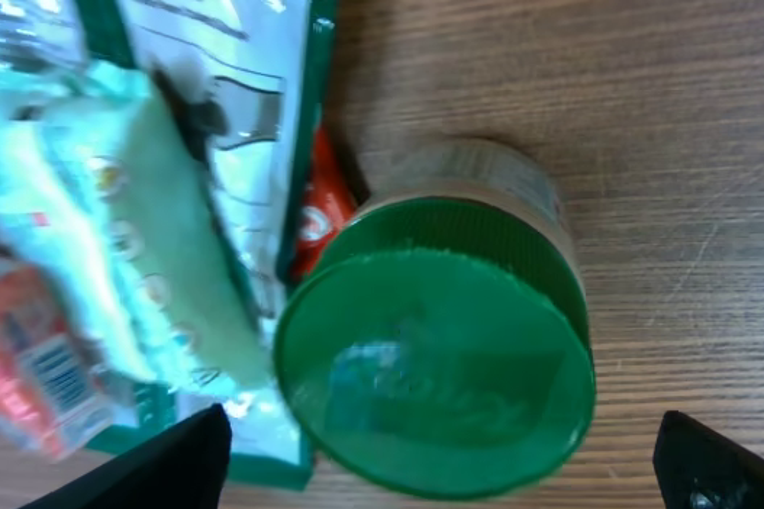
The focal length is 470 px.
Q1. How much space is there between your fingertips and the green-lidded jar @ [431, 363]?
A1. 0.6 in, roughly.

